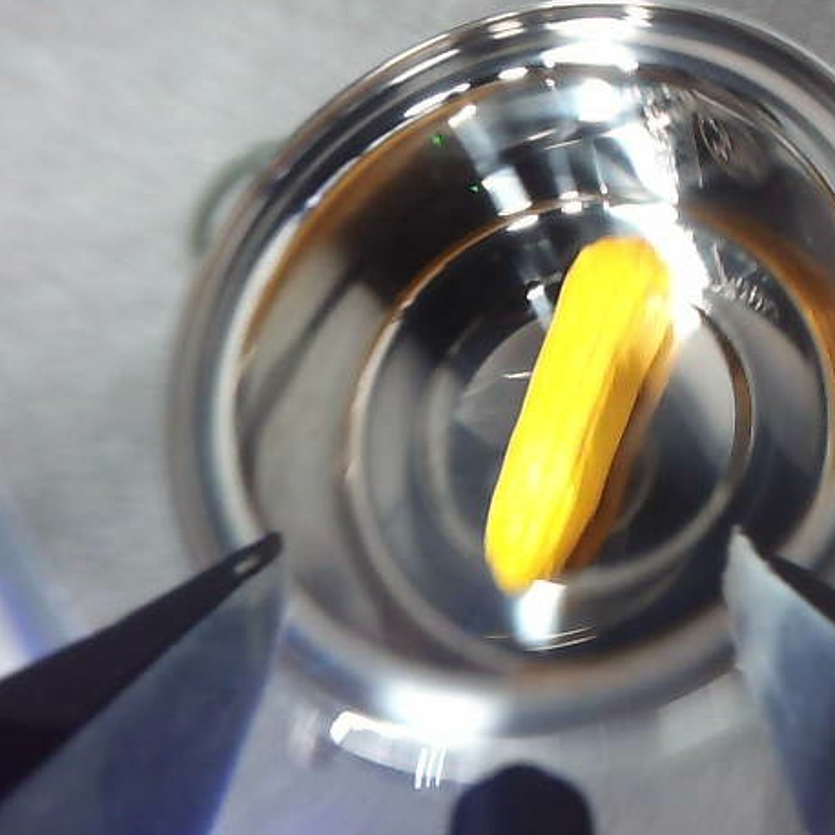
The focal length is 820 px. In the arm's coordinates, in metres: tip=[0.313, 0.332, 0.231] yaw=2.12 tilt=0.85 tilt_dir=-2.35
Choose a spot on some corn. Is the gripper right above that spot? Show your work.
Corn: pixel (609, 332)
Going straight down, the gripper lands at: (595, 642)
Gap right in the picture ≈ 0.003 m
Gap up in the picture ≈ 0.111 m
Picture right, in the arm's axes = (cos(yaw), sin(yaw)) = (cos(2.12), sin(2.12)) = (-0.522, 0.853)
Picture up, in the arm's axes = (-sin(yaw), cos(yaw)) = (-0.853, -0.522)
Move = gap right × picture right + gap up × picture up = 0.003 × (-0.522, 0.853) + 0.111 × (-0.853, -0.522) = (-0.096, -0.055) m
New position = tip + move = (0.313, 0.332) + (-0.096, -0.055) = (0.217, 0.277) m
Distance to move = √((-0.096)² + (-0.055)²) = 0.111 m
Lined up (within 0.02 m)? 0.111 ≥ 0.02, so no
